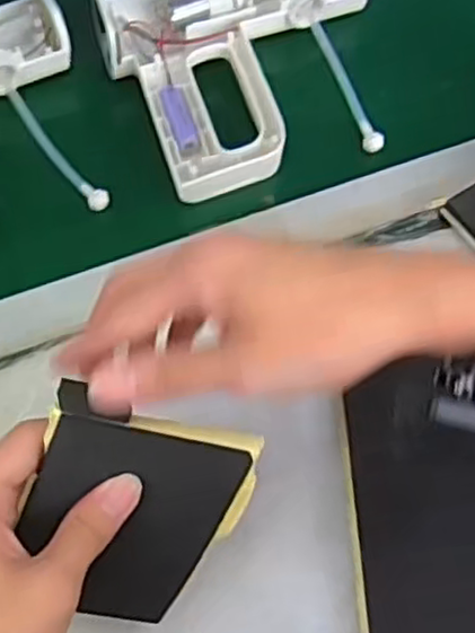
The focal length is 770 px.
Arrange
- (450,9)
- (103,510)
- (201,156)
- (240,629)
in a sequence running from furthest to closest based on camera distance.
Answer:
(450,9)
(201,156)
(240,629)
(103,510)

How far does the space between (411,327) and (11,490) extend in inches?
6.83

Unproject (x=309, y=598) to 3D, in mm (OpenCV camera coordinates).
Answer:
(40, 159, 426)

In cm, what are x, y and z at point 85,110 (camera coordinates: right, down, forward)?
(-13.0, -17.5, 65.8)

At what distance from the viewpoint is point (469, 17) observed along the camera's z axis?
0.642 meters

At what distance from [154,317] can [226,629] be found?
0.211 meters

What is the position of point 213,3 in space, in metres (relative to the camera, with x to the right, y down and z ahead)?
(-0.019, -0.237, 0.601)

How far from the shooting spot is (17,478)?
1.029ft

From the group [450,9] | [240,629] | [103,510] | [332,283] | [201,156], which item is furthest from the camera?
[450,9]

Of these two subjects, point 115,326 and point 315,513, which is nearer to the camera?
point 115,326

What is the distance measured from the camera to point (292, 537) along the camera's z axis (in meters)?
0.435

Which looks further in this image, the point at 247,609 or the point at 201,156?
the point at 201,156

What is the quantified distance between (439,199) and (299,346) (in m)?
0.309

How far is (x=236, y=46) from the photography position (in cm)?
59.1

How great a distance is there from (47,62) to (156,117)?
0.314ft

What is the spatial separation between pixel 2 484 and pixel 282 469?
183 millimetres

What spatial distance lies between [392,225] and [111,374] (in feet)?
1.016

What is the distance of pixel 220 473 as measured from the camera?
1.363ft

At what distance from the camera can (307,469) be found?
444 millimetres

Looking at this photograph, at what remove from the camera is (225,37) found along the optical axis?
1.932 ft

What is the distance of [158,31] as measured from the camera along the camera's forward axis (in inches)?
23.71

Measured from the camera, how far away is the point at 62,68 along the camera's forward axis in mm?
580

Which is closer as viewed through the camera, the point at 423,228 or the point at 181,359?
the point at 181,359
